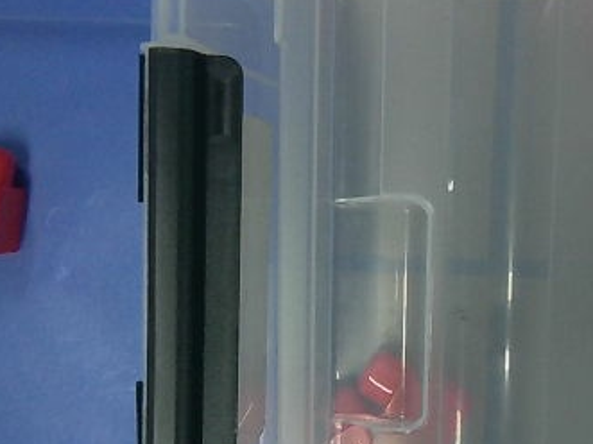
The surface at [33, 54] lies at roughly 49.4 centimeters from the camera.
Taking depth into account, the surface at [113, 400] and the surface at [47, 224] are 10.8 centimeters apart.
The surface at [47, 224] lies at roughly 49.6 centimeters from the camera.
